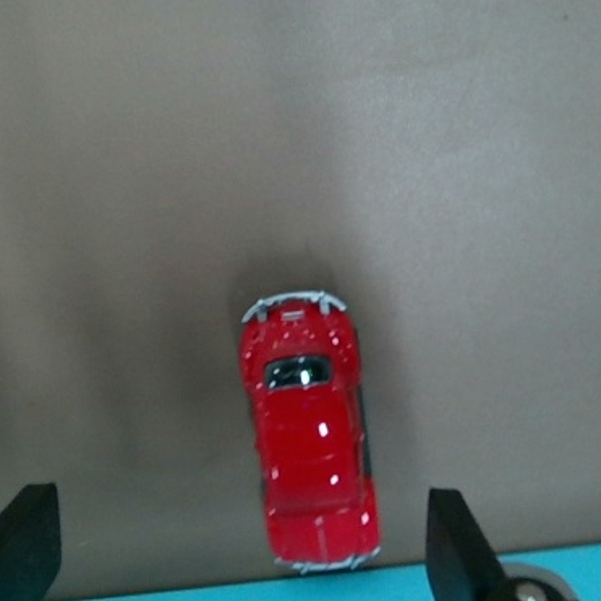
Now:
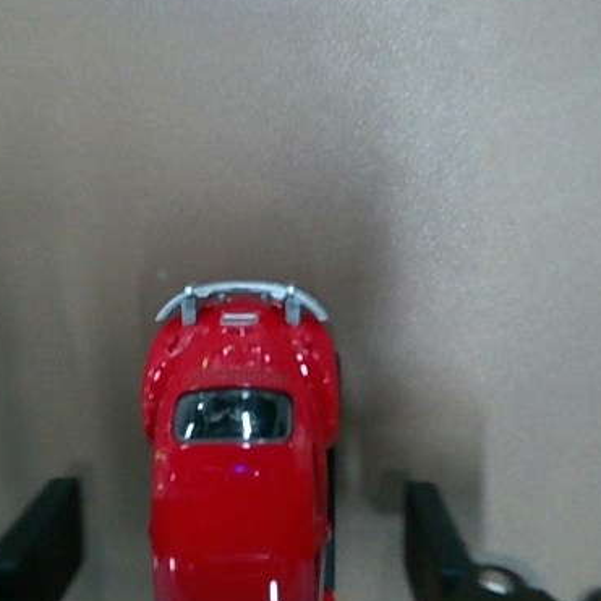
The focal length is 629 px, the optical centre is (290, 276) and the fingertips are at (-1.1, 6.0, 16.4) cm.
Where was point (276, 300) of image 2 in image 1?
[313, 301]
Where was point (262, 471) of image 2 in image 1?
[318, 399]
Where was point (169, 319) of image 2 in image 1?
[250, 320]
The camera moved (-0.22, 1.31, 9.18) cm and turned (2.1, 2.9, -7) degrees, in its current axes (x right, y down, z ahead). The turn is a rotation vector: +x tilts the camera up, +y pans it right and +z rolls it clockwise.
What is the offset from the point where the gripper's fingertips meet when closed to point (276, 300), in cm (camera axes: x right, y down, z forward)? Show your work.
Match in image 1: (313, 301)
Lens distortion: small
With the camera's turn undone = (313, 301) rotated by (-2.1, -2.9, 7) degrees = (277, 325)
Parallax in y = 325 - 300 = 25 px
Pixels from centre = 325 - 276 = 49 px
Depth = (focal length · move down - pixels from centre · move ahead) / parallax = (629 · 1.31 - 49 · 9.18) / 25 = (823.99 - 449.82) / 25 = 374.17 / 25 = 15.0 cm
Right of the camera = (x - centre x) · depth / focal length = (276 - 290) · 15.0 / 629 = -0.3 cm
Down from the camera = (y - centre y) · depth / focal length = (300 - 276) · 15.0 / 629 = 0.6 cm
Offset = (right, down, depth) - fingertips = (-0.3, 0.6, 15.0) - (-1.1, 6.0, 16.4) = (0.8, -5.4, -1.4) cm
Between the fingers? no
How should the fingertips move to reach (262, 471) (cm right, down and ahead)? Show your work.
Match in image 1: (318, 399)
Lens distortion: small
With the camera's turn undone = (318, 399) rotated by (-2.1, -2.9, 7) degrees = (270, 424)
Parallax in y = 424 - 471 = -47 px
Pixels from centre = 424 - 276 = 148 px
Depth = (focal length · move down - pixels from centre · move ahead) / parallax = (629 · 1.31 - 148 · 9.18) / (-47) = (823.99 - 1358.64) / (-47) = -534.65 / (-47) = 11.4 cm
Right of the camera = (x - centre x) · depth / focal length = (262 - 290) · 11.4 / 629 = -0.5 cm
Down from the camera = (y - centre y) · depth / focal length = (471 - 276) · 11.4 / 629 = 3.5 cm
Offset = (right, down, depth) - fingertips = (-0.5, 3.5, 11.4) - (-1.1, 6.0, 16.4) = (0.6, -2.5, -5.0) cm
Between the fingers? no
